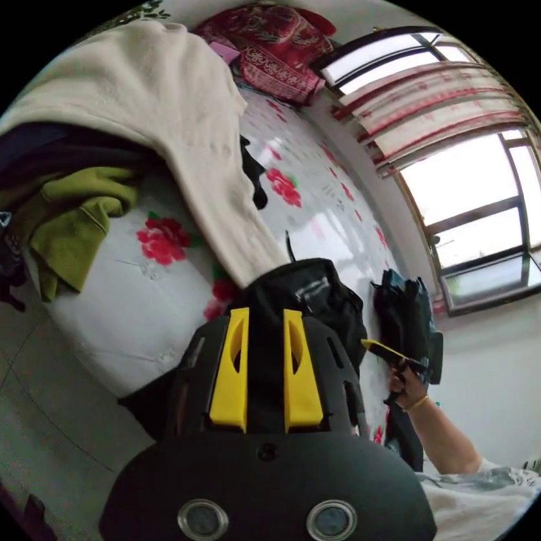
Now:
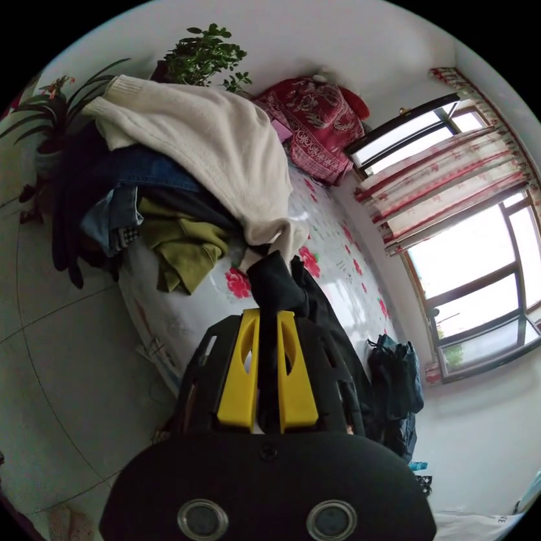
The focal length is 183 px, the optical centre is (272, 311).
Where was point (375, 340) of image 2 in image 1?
[379, 278]
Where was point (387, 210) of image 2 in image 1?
[373, 127]
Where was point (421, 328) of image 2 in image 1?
[423, 256]
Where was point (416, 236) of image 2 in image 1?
[410, 156]
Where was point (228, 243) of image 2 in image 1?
[139, 185]
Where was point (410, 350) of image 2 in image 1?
[422, 288]
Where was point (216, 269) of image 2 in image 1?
[120, 232]
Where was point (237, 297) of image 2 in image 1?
[163, 266]
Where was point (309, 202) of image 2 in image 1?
[275, 121]
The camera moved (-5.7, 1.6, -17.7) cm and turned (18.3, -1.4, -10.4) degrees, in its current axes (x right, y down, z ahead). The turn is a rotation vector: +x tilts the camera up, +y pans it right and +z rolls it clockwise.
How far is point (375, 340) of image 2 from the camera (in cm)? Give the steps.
Match in image 1: (379, 278)
Lens distortion: too large to triangulate
Estimated depth ≈ 104.7 cm
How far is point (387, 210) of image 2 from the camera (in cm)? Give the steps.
Match in image 1: (373, 127)
Lens distortion: too large to triangulate
Estimated depth ≈ 147.7 cm
